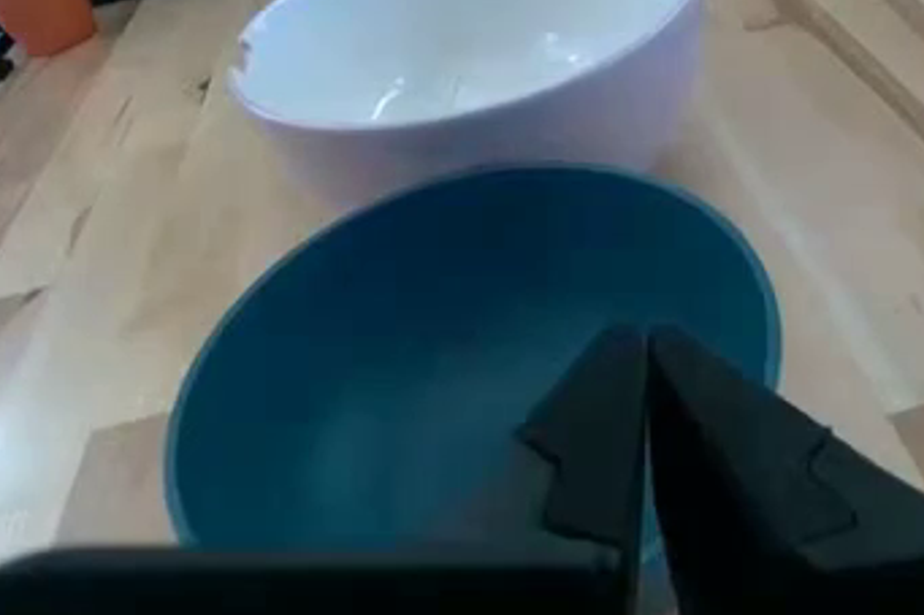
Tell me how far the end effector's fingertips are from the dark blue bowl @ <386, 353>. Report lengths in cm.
18.1
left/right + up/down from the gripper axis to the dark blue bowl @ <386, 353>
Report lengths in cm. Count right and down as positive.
[-6.7, 8.2]
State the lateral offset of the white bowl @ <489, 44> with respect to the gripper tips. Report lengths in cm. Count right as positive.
-4.7
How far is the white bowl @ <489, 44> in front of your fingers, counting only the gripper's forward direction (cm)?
31.7
